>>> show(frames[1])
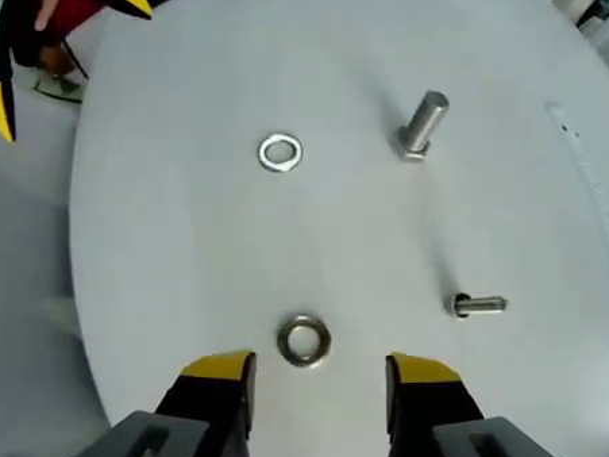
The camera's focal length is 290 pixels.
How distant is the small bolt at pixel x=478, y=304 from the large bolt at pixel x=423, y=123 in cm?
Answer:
approx 12.7cm
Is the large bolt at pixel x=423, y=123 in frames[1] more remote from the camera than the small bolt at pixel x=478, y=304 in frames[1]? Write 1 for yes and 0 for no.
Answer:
1
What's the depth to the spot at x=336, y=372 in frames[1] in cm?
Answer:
17.5cm.
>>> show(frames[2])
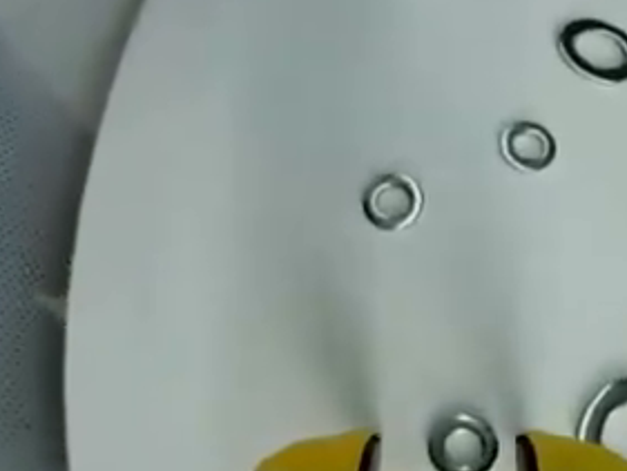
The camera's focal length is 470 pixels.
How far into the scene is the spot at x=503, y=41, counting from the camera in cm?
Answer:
It's 15.7cm away.
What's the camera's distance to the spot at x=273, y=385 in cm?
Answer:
Roughly 13.1cm.
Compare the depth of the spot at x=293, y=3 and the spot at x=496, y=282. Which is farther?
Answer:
The farther one is the spot at x=293, y=3.
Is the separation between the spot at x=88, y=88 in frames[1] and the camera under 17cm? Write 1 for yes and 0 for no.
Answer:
0
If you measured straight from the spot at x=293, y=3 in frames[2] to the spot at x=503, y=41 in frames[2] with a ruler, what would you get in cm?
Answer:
About 9.1cm apart.
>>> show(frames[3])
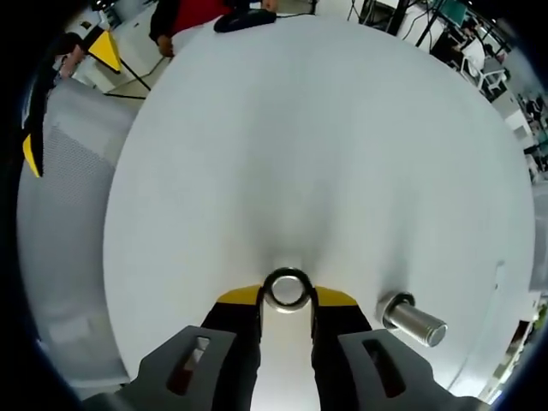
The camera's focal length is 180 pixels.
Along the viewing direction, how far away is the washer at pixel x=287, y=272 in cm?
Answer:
12.2cm, roughly.
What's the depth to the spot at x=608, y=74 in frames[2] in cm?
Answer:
Roughly 14.1cm from the viewpoint.
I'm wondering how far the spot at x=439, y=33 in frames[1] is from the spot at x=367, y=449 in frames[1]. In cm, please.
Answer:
Looks like 44.8cm.
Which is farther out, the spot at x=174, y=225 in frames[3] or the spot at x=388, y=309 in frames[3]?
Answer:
The farther one is the spot at x=174, y=225 in frames[3].
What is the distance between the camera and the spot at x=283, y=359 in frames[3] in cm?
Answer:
11.6cm or so.
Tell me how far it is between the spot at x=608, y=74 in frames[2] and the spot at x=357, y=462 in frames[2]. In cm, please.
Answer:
15.3cm
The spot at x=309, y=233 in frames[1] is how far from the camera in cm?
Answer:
It's about 20.2cm away.
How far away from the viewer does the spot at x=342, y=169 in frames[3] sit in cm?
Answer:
I'd estimate 14.0cm.
